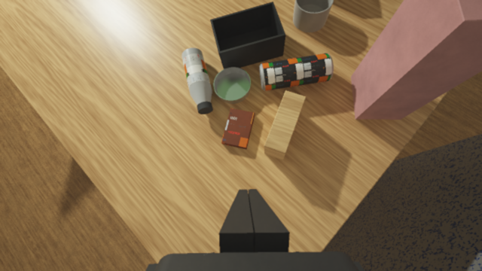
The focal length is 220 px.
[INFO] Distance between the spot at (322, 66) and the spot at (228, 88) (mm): 188
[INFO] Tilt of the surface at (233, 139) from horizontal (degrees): 0
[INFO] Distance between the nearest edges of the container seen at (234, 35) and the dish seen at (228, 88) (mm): 7
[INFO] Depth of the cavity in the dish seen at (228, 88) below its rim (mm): 18
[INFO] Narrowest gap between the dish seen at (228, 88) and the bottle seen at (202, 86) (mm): 5
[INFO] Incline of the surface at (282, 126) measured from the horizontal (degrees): 0
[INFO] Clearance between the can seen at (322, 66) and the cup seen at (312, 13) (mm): 80
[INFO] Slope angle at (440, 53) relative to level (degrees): 90
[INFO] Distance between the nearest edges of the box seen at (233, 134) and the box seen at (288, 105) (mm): 35
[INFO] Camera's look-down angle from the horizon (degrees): 73
